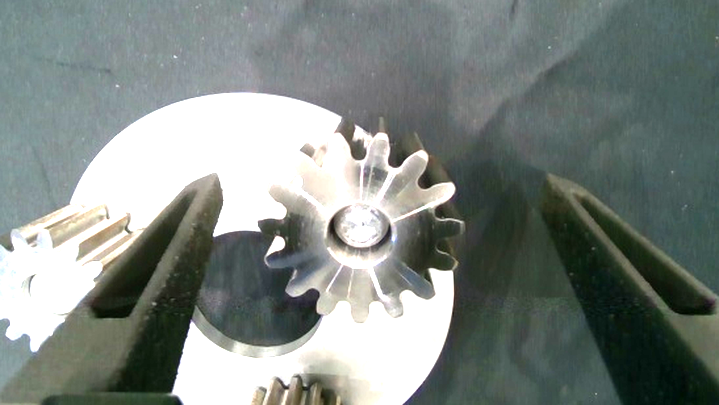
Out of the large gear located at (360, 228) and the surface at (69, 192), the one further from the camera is the surface at (69, 192).
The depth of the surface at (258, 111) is 5 inches.
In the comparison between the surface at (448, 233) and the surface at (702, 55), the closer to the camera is the surface at (448, 233).
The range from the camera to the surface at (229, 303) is 6 inches.
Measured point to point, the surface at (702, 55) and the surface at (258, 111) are 5 inches apart.
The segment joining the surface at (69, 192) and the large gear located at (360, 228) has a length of 4 inches.
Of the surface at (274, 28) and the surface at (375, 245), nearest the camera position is the surface at (375, 245).
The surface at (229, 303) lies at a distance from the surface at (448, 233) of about 4 inches.
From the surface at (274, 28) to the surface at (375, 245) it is 3 inches.
